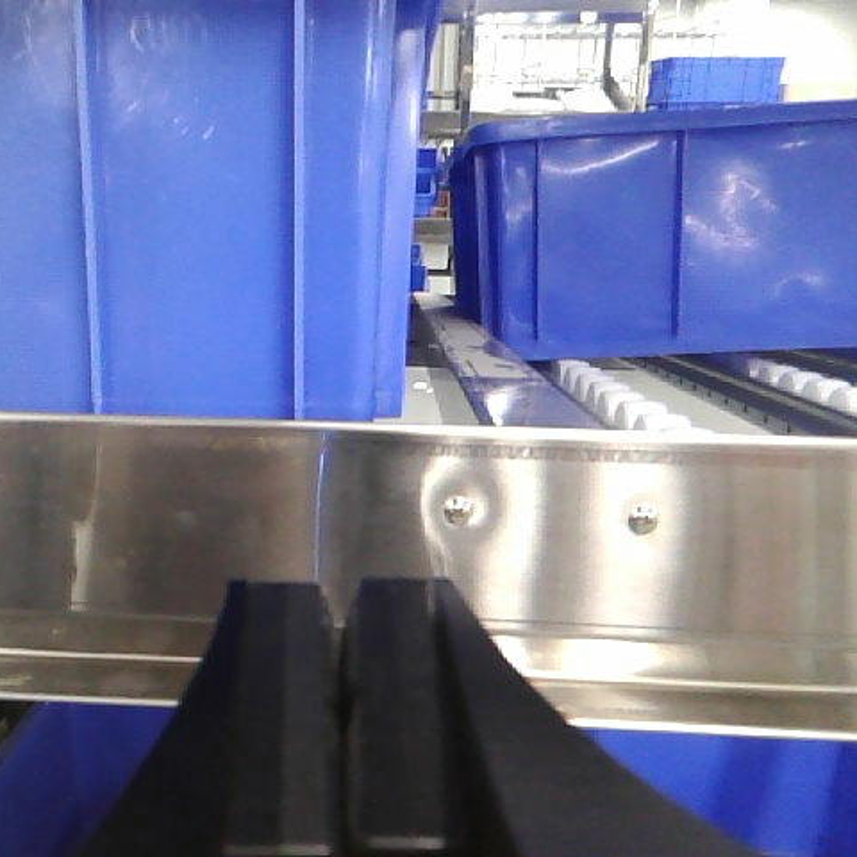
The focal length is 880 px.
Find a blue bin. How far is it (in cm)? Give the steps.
Position in the image: (713, 231)
Endpoints: (675, 112), (688, 351)
Size in pixels = √((688 − 675)² + (351 − 112)²) = 239 px
Actual size ≈ 17.4 cm
Depth = focal length × actual size / size in pixels = 880 × 17.4 / 239 = 64.1 cm
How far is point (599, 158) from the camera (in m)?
0.644
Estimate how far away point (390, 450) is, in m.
0.278
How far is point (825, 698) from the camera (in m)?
0.292
